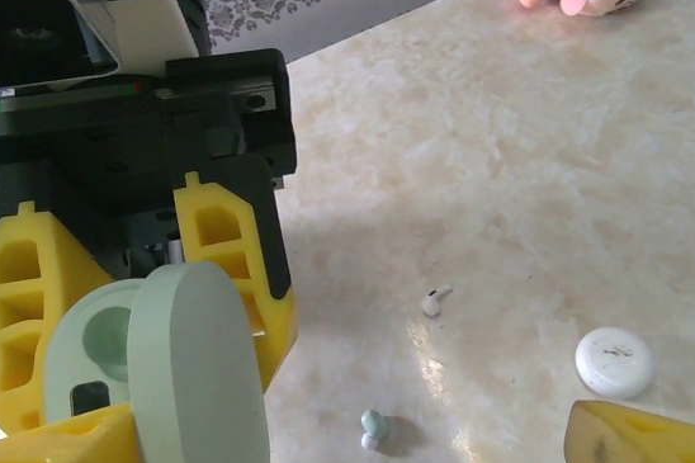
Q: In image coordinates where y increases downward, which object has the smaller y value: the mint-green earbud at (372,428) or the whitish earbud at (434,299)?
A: the whitish earbud
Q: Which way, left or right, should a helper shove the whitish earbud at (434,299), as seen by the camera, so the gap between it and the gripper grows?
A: right
